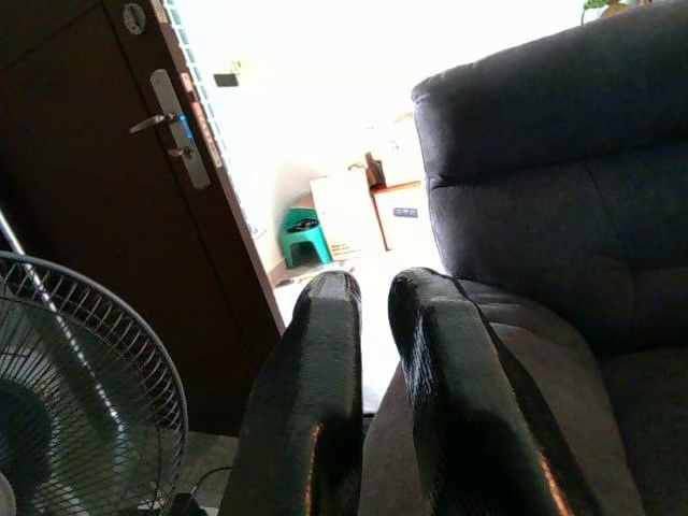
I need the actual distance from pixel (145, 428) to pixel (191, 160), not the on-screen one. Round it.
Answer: approximately 0.75 meters
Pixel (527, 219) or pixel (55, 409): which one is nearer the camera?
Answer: pixel (55, 409)
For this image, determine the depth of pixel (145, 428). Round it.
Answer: approximately 0.42 meters
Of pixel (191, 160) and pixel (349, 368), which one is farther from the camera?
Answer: pixel (191, 160)
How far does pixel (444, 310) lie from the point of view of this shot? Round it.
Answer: approximately 0.07 meters
